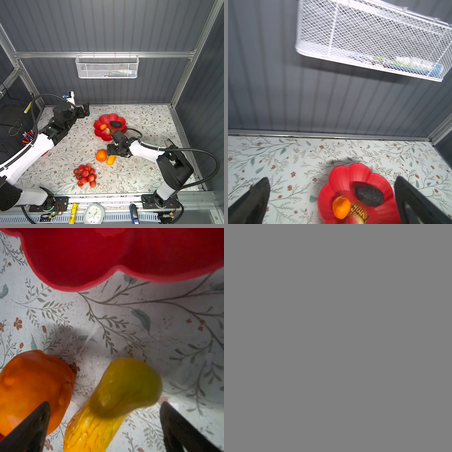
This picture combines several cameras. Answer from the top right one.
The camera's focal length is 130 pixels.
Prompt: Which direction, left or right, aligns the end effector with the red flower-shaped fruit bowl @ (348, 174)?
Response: right

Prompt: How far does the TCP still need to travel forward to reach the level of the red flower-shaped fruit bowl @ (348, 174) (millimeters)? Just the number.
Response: 233

